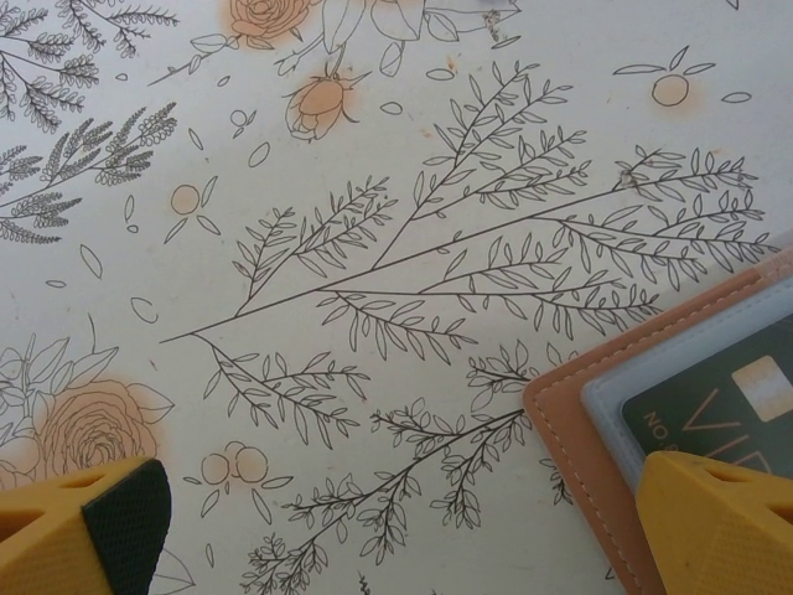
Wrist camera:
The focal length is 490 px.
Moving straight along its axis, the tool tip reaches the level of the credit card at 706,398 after 1.2 cm.
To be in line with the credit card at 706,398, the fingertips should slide 6.2 cm to the right.
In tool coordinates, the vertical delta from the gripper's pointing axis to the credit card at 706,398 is 1.1 cm up.
